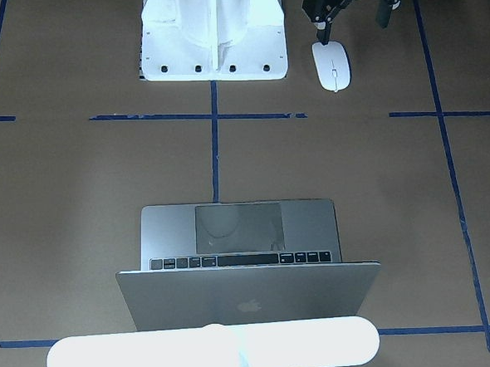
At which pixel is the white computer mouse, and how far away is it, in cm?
(331, 60), 102.7 cm
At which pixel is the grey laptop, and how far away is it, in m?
(213, 261), 0.873 m
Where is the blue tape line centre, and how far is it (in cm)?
(215, 152), 96.5 cm
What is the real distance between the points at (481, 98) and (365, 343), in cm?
74.4
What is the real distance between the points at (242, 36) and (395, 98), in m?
0.30
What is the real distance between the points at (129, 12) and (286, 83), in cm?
33.7
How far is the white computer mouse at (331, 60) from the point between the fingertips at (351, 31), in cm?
25.7
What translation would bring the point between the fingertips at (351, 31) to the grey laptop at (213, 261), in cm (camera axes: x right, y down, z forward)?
-19.4, 31.1, 9.7
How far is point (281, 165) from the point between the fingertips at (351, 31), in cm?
25.6
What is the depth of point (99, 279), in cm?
86.3
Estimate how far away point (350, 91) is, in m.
1.03
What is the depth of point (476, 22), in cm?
112.2
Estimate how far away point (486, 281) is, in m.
0.89
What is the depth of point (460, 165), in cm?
97.6
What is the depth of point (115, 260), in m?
0.88
